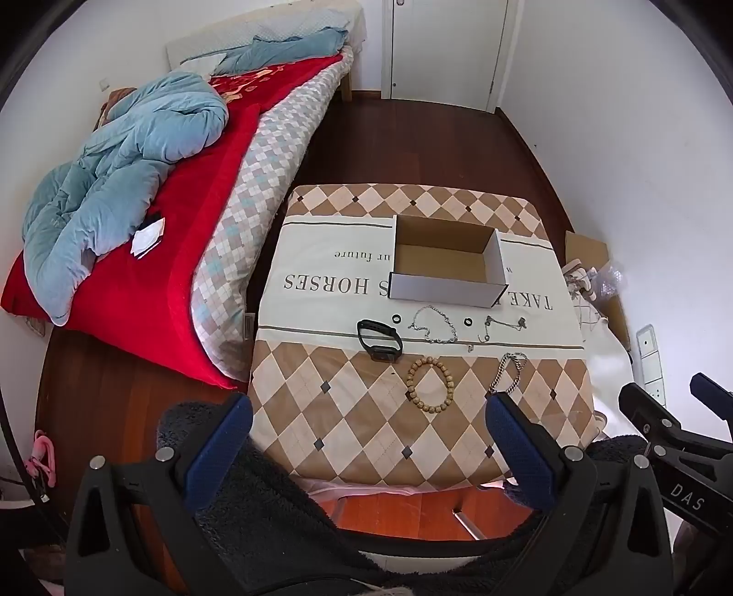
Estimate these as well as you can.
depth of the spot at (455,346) 41.8 centimetres
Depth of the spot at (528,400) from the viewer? 37.5 centimetres
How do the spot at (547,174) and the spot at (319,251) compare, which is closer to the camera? the spot at (319,251)
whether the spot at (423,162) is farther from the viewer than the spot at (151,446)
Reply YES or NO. YES
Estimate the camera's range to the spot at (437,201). 56.2 centimetres
